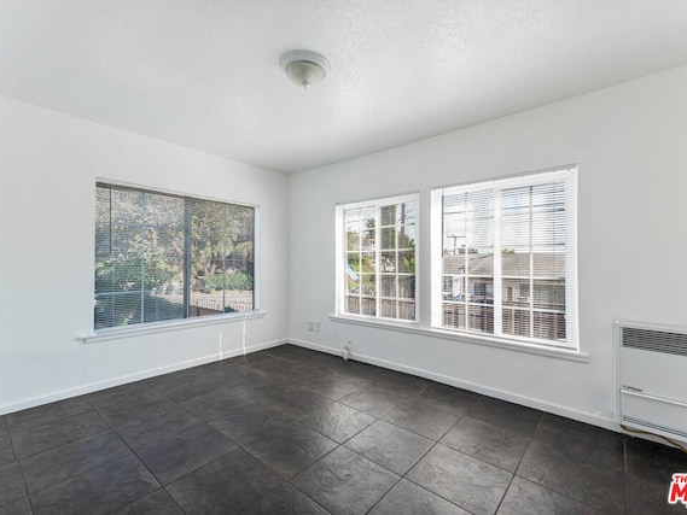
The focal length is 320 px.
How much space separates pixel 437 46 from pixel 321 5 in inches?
31.0

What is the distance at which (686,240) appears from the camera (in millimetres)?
2266

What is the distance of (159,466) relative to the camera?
80.2 inches

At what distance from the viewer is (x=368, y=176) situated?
4.12 m

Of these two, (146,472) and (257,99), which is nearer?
(146,472)

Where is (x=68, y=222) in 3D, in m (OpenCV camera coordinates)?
(-2.62, -0.33, 3.03)

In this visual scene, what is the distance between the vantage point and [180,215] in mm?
3926

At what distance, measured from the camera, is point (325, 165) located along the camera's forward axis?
4.62 metres

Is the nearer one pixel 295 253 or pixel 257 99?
pixel 257 99

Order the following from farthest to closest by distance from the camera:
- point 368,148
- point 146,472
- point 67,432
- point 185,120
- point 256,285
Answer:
point 256,285
point 368,148
point 185,120
point 67,432
point 146,472

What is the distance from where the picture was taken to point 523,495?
1.81 metres

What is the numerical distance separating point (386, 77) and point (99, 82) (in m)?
2.22

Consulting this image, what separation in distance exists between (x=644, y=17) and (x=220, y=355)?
16.0 feet

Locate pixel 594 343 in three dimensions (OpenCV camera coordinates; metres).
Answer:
(2.02, 0.69, 2.60)

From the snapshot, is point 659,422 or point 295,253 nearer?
point 659,422

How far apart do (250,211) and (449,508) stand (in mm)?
4088

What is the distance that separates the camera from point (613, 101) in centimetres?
252

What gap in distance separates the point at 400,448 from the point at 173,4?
10.1 feet

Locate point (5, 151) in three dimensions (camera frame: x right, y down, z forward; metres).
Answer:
(-2.88, -0.91, 2.71)

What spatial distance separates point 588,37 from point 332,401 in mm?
3311

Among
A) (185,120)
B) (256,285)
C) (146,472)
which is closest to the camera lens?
(146,472)

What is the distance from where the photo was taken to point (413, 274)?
12.3 feet

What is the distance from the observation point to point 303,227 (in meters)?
4.90
